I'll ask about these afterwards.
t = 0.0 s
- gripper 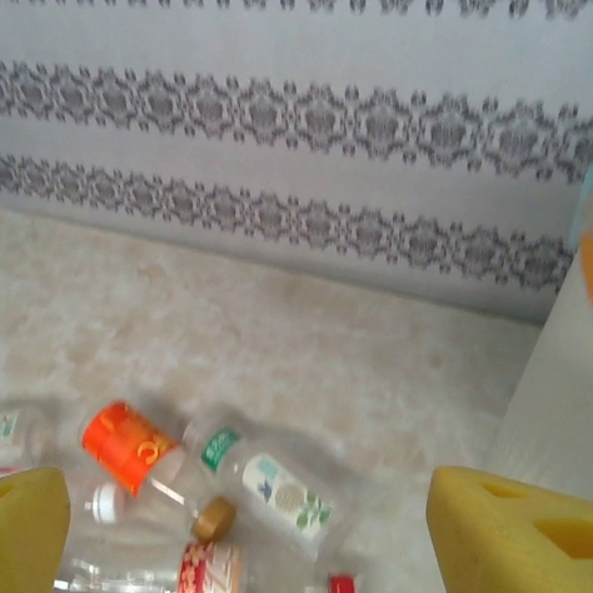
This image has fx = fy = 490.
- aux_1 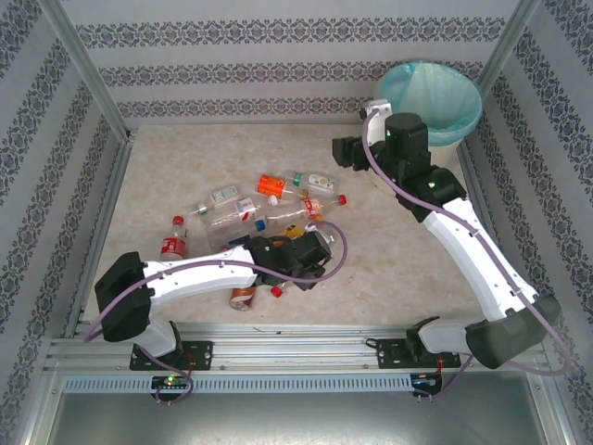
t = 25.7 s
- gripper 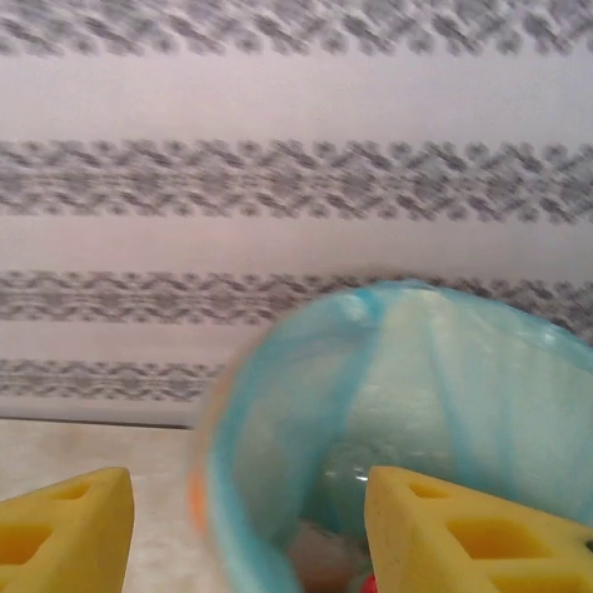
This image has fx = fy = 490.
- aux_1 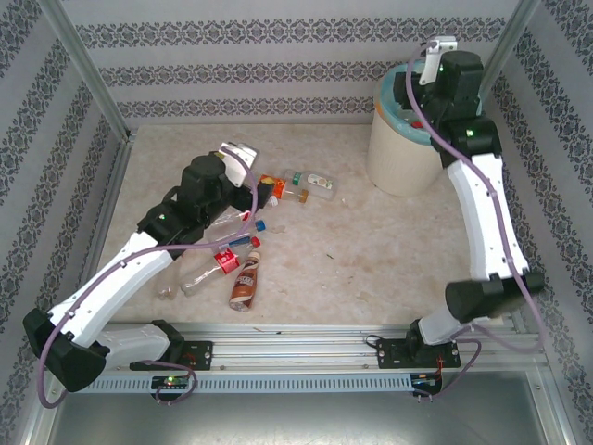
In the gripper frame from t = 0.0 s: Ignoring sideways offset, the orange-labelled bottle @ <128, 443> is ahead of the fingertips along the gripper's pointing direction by 266 mm.
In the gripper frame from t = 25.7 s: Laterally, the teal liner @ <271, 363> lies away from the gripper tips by 16 mm to the right.
